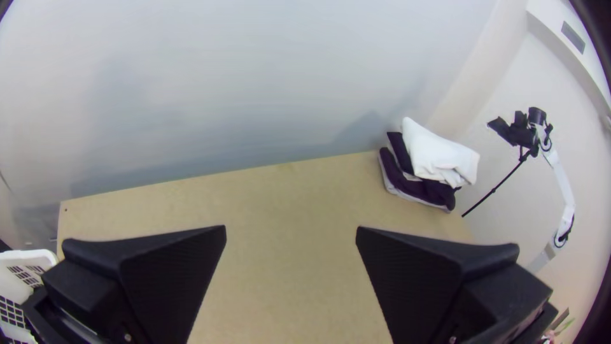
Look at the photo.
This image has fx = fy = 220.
- camera-to-point at (422, 134) distance: 596 mm
- the point at (351, 183) z distance from camera: 593 mm
- shallower of the point at (461, 236) and the point at (475, 191): the point at (461, 236)
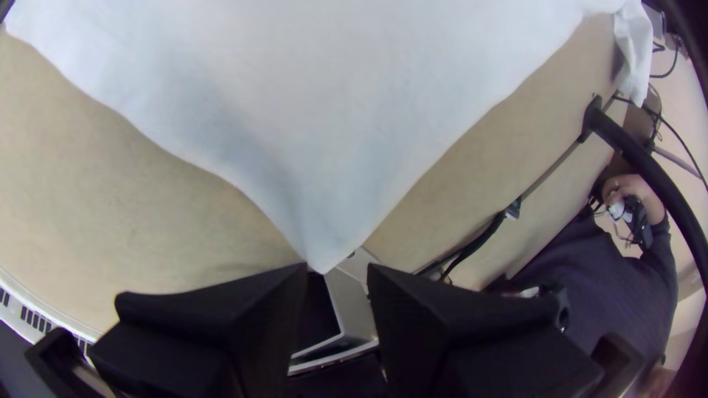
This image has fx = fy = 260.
- camera-to-point at (215, 175) distance: 106 mm
- the point at (499, 256) z distance from camera: 314 mm
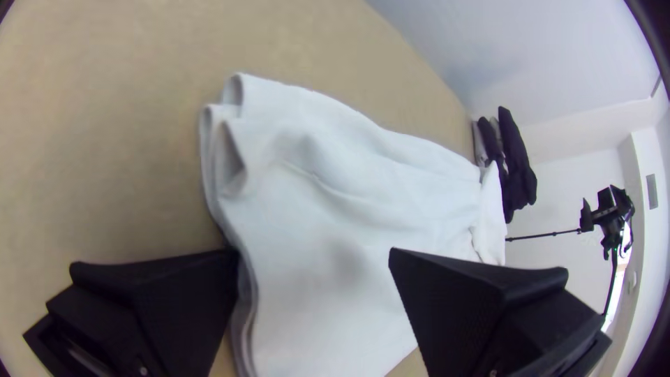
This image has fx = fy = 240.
- camera-to-point at (133, 155) distance: 69 mm
- the point at (299, 34) z distance from camera: 127 mm
